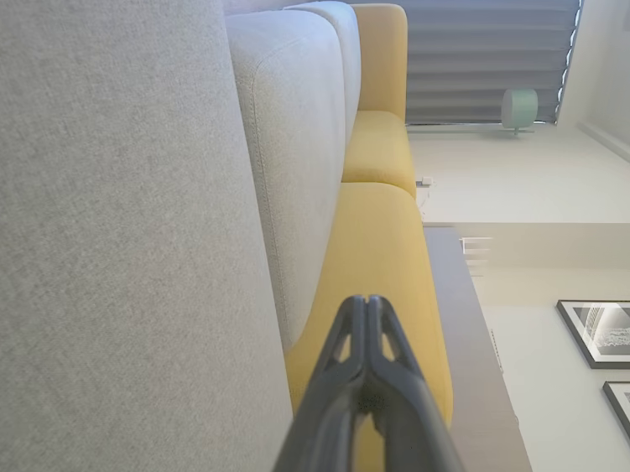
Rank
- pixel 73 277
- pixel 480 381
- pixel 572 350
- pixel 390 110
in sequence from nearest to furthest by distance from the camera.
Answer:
pixel 73 277
pixel 480 381
pixel 572 350
pixel 390 110

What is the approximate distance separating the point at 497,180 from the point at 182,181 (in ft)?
8.477

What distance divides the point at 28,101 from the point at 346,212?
135.6 cm

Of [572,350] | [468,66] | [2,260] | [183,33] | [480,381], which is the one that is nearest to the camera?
[2,260]

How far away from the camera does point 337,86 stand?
1.329 metres

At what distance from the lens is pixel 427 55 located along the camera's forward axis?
3.512 meters

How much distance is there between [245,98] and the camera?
58.8cm

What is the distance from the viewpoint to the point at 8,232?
153 millimetres

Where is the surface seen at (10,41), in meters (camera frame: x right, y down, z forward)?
(-0.106, -0.068, 0.158)

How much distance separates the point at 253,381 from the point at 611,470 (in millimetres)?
1382

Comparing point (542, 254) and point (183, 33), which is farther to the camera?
point (542, 254)

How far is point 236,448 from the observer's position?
34.0 cm

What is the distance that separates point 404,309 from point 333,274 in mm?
234

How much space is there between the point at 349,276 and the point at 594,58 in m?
3.422

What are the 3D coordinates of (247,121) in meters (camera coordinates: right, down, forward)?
(-0.092, -0.156, 0.595)

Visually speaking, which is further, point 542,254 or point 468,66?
point 468,66

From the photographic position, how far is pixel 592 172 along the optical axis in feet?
8.532

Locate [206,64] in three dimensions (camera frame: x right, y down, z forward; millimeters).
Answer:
(-79, -126, 326)

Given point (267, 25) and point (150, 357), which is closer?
point (150, 357)

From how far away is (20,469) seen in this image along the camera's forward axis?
0.152 m

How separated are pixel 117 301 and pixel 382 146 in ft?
6.723

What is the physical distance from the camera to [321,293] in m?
1.068

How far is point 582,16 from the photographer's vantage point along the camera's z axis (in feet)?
10.180
